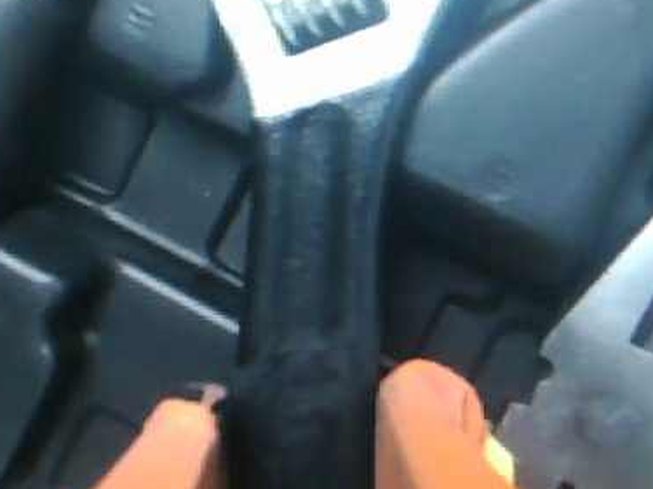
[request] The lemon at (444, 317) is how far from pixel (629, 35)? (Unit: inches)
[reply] Not in this picture.
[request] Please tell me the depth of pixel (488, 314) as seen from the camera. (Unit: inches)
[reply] Around 5.1 inches.
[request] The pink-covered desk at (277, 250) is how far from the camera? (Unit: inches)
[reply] Pink-covered desk not found.
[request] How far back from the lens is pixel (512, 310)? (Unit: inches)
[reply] Around 5.0 inches.
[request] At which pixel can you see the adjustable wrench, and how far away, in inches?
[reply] (310, 234), 4.3 inches
